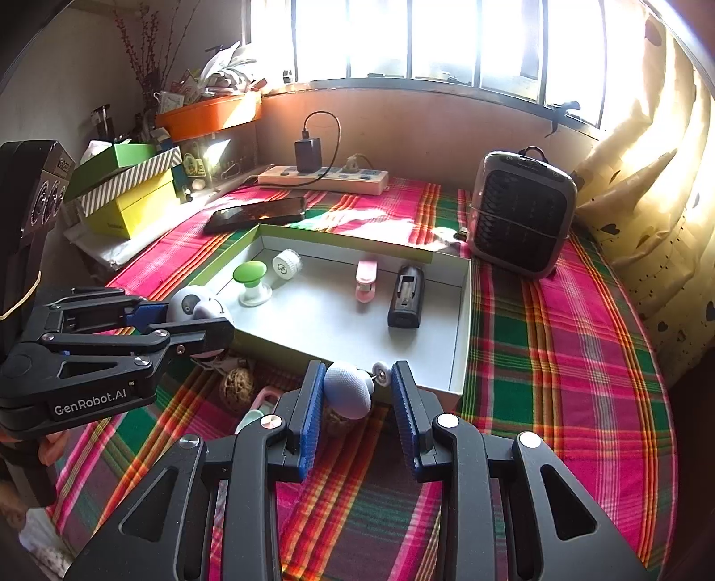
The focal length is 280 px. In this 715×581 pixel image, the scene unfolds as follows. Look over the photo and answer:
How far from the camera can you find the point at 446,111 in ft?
1.43

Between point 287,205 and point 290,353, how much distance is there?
0.30m

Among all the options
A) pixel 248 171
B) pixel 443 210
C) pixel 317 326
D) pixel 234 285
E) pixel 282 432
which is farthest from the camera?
pixel 248 171

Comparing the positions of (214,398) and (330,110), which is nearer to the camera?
(214,398)

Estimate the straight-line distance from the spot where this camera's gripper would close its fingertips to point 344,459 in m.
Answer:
0.07

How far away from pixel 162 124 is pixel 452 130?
0.68 meters

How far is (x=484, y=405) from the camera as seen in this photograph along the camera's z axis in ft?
0.58

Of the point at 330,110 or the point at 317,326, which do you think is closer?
the point at 317,326

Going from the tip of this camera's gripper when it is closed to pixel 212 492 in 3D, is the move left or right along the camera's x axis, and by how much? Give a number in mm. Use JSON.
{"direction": "left", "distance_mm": 44}

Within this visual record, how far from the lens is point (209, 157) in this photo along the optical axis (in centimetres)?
50.4

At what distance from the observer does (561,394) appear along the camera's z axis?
6.82 inches

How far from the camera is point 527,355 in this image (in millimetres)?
205

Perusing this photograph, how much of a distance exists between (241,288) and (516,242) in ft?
0.98

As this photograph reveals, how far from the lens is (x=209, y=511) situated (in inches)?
2.05

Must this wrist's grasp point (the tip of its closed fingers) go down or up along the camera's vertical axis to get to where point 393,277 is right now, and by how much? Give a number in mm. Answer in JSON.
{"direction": "up", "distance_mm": 60}

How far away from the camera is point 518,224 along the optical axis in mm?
246

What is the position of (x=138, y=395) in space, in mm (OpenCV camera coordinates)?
(-85, 37, 78)

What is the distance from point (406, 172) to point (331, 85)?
27.3 cm

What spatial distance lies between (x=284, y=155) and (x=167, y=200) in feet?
1.06

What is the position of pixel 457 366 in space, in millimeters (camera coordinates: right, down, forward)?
(72, 47, 180)

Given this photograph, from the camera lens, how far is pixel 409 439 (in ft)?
0.25

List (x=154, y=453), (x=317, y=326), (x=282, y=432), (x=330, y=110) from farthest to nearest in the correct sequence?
(x=330, y=110) → (x=317, y=326) → (x=154, y=453) → (x=282, y=432)

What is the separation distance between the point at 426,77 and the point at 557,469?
640 millimetres

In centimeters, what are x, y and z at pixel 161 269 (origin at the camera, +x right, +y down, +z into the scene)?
(-27.0, -4.2, 31.1)

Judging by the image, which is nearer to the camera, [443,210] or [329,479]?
[329,479]

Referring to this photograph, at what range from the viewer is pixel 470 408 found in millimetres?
176

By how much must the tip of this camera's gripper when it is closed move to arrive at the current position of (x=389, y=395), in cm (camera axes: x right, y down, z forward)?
(2.1, 2.6, 4.2)
